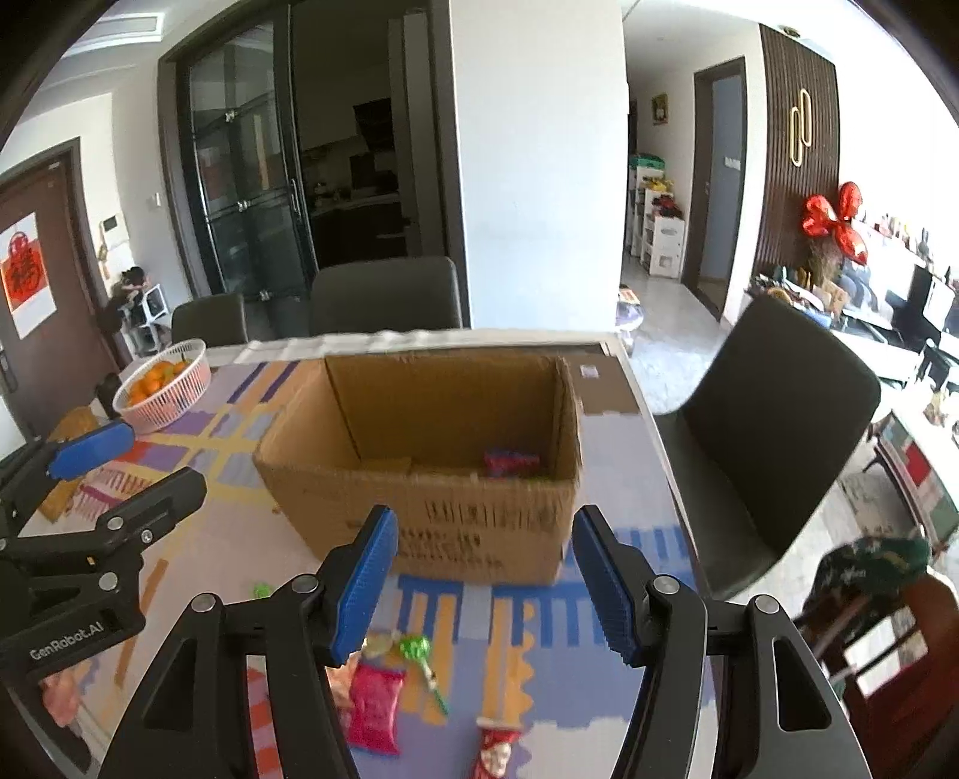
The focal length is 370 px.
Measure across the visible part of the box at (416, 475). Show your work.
Real span ≈ 19.9 cm
Endpoints: (415, 574), (419, 353)
Span in the image = √((419 - 415)² + (574 - 353)²) = 221 px
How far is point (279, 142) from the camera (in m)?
1.120
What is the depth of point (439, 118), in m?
0.998
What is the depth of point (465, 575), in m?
0.297
